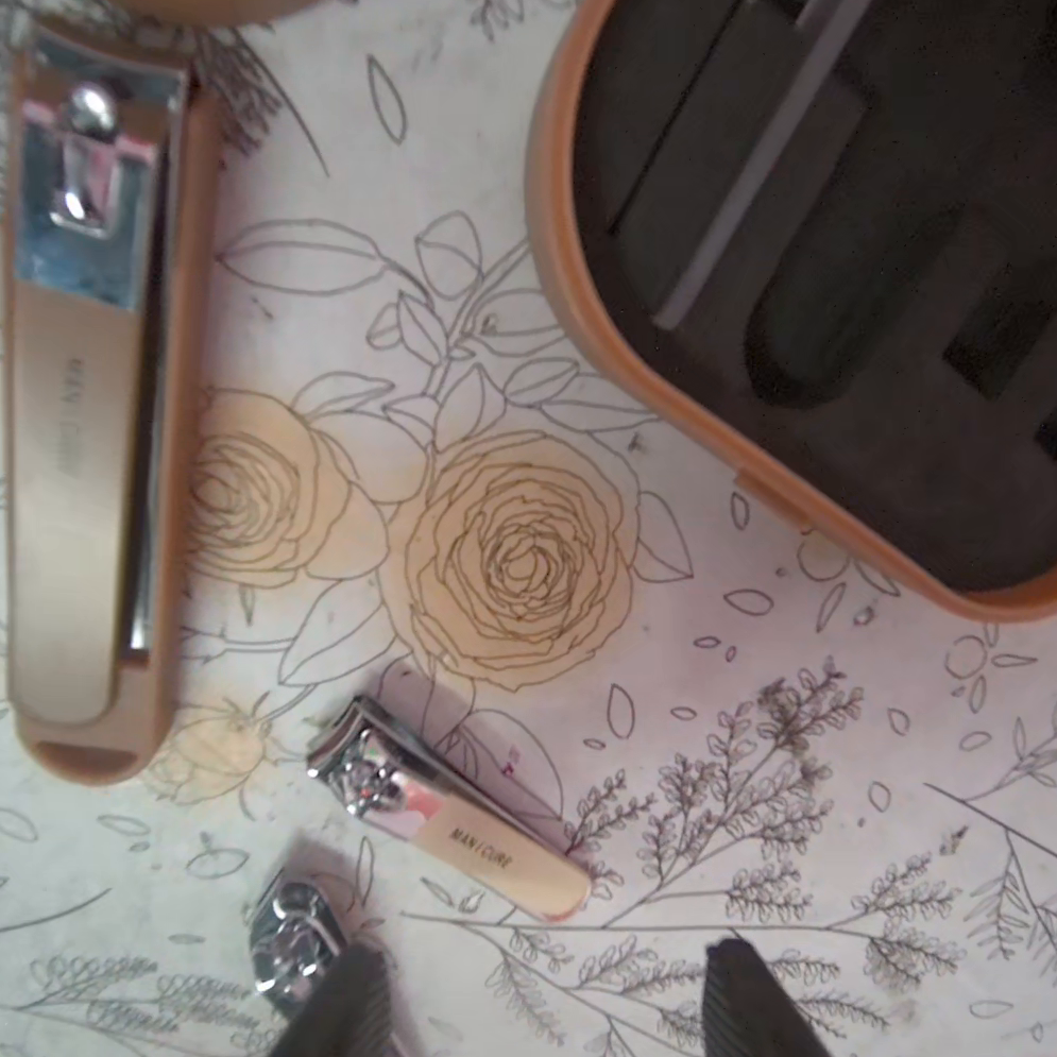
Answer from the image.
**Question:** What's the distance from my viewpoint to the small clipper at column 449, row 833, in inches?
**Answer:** 4.5 in

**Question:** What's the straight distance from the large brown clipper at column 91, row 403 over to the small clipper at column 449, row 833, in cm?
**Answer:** 7.5 cm

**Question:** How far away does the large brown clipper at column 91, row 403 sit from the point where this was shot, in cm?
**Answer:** 8.3 cm

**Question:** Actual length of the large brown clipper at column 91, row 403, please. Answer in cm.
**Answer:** 8.8 cm

